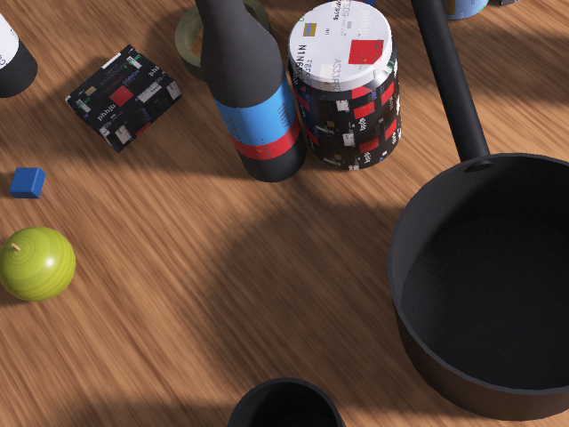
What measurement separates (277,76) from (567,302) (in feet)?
0.909

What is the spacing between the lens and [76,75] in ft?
2.426

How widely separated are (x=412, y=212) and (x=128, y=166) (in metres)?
0.294

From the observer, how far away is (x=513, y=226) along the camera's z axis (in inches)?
22.63

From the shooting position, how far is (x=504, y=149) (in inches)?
24.09

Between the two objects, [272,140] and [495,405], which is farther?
[272,140]

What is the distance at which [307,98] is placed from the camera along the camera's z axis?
0.547 metres

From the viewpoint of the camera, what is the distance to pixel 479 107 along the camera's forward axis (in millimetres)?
635

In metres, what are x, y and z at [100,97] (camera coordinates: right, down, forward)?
(-0.176, -0.111, 0.683)

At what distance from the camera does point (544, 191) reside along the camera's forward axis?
0.530 m

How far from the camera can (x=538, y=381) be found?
51.8 centimetres

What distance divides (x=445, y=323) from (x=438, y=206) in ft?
0.296

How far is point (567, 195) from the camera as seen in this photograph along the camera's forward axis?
20.42 inches

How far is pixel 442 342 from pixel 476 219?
107 millimetres

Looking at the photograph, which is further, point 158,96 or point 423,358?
point 158,96

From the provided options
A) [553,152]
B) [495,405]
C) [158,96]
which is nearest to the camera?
[495,405]

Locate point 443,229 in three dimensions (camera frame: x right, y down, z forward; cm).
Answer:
(12.8, 1.3, 57.7)

